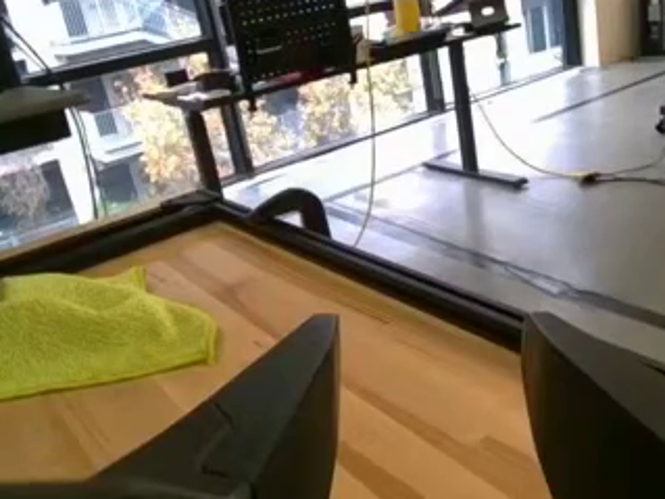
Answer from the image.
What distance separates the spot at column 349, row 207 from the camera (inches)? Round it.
144 inches

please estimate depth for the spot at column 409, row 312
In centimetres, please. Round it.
52 centimetres

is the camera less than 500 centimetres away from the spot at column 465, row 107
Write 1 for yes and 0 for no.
1

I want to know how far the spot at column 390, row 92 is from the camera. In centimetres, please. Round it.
472 centimetres

